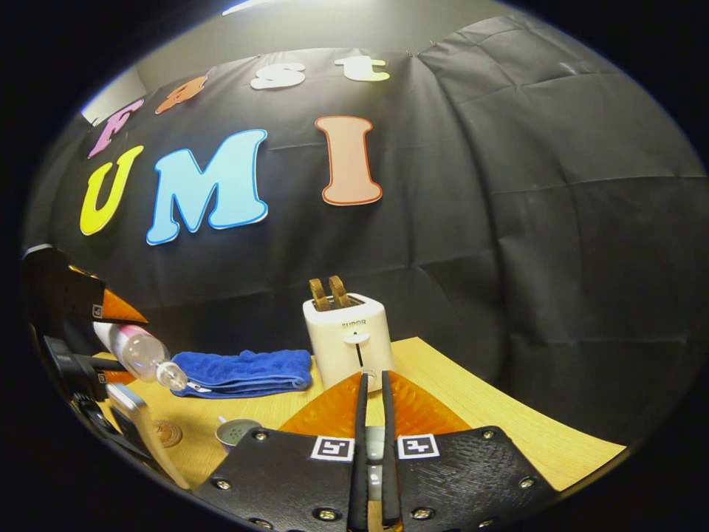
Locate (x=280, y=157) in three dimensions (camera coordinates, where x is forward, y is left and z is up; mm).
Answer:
(532, 197, 317)

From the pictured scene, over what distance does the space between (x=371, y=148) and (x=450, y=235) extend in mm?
358

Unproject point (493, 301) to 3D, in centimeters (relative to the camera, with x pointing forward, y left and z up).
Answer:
(47.4, -32.3, -9.4)

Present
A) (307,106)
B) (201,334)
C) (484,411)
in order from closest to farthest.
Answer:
(484,411) < (201,334) < (307,106)

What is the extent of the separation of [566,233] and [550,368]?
315 mm

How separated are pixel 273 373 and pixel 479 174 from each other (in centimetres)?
69.1

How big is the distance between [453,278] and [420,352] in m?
0.221

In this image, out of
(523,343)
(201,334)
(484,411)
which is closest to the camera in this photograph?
(484,411)

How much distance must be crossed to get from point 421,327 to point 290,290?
1.147ft

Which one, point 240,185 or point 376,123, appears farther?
point 376,123

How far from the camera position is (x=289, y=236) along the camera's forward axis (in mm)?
533

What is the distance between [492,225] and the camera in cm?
47.2

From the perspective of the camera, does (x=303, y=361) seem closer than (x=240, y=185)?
Yes

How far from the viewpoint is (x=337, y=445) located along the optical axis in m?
0.059

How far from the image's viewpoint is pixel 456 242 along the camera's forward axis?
1.768 ft

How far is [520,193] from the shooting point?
409 millimetres

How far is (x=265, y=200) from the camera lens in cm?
51.9

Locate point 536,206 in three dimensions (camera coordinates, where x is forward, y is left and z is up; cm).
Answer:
(37.8, -38.4, 14.9)

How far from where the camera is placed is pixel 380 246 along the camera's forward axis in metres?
0.588

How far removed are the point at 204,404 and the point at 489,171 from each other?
0.833 metres

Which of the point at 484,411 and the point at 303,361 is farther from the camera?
the point at 303,361

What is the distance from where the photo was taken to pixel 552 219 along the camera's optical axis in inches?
13.75

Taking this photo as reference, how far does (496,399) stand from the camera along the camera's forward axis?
226 millimetres
